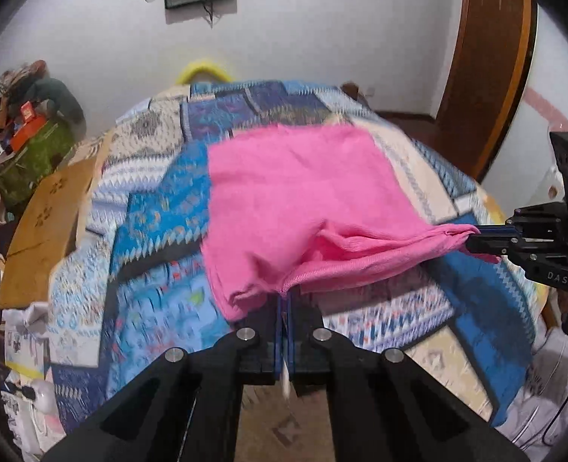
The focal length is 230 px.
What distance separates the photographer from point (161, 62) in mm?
961

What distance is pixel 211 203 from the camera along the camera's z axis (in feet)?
0.855

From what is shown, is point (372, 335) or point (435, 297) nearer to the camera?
point (372, 335)

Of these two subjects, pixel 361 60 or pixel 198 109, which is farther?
pixel 361 60

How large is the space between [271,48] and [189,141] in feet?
3.701

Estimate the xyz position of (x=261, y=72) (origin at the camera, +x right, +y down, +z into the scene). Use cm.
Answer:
(-14.7, -102.5, 124.5)

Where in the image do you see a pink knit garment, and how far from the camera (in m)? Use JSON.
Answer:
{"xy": [299, 190], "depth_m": 0.265}

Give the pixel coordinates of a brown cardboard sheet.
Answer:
(46,229)

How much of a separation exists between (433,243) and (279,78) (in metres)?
1.556

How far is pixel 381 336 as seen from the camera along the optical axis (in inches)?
5.78

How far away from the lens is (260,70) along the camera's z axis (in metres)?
1.231

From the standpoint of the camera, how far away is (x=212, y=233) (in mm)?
221

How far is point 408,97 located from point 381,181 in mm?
2070

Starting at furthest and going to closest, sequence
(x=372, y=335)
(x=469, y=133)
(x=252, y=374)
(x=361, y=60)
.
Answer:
1. (x=469, y=133)
2. (x=361, y=60)
3. (x=372, y=335)
4. (x=252, y=374)

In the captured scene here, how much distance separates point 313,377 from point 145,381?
0.056 meters

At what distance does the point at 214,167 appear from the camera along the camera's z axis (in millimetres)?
298

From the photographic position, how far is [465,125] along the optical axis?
1.463 meters

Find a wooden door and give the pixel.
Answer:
(491, 78)

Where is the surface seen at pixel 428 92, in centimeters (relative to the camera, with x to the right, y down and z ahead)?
(143.9, -137.6, 165.5)

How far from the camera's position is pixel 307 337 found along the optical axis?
3.17 inches

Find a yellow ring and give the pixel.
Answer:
(202, 68)
